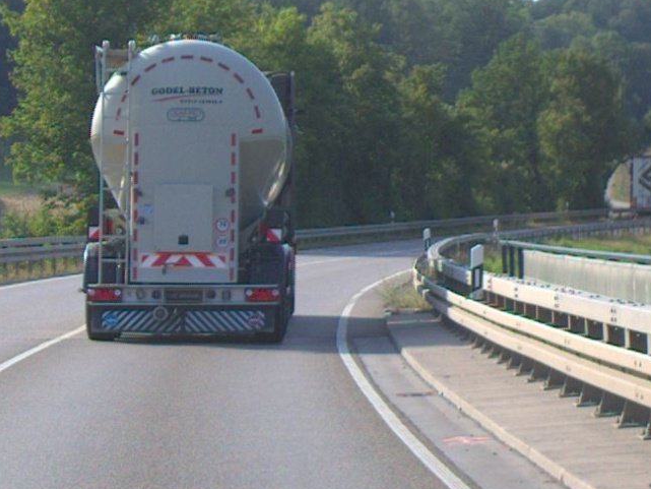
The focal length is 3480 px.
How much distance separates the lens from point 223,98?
141 ft

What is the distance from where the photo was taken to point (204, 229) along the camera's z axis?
140 ft

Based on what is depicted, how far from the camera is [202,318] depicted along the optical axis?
42681 mm

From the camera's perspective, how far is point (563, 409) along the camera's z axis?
87.4 ft

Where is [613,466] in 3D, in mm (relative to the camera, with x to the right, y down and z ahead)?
(1723, 1318, 21011)

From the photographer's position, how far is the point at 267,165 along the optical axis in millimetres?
42607

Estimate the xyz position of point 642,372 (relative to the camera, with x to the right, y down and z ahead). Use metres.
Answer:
(2.09, 0.84, 23.21)

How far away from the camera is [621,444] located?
22707 mm

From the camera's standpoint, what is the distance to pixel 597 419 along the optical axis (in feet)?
83.0

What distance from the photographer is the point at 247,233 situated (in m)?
42.5

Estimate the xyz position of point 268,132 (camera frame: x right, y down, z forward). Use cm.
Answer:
(-69, -135, 4261)

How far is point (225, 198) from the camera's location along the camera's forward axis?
42673 millimetres
